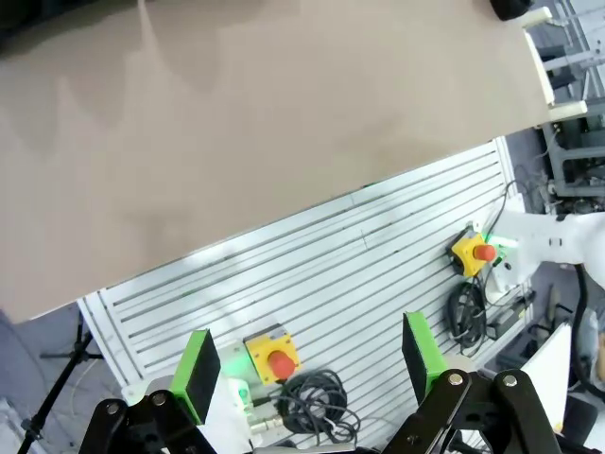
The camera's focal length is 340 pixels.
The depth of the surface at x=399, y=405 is 74 cm.
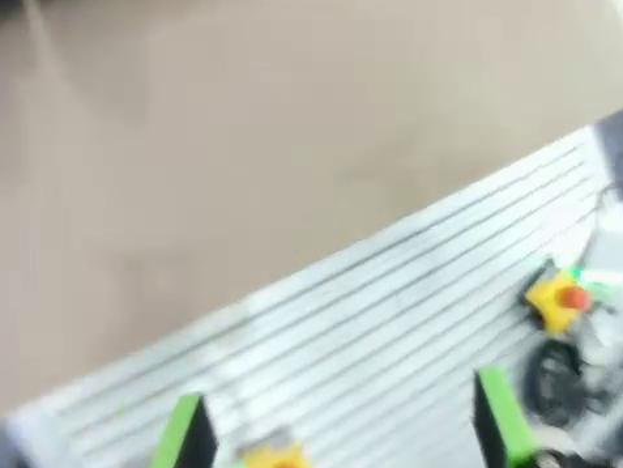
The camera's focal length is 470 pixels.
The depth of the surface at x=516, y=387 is 70 cm.
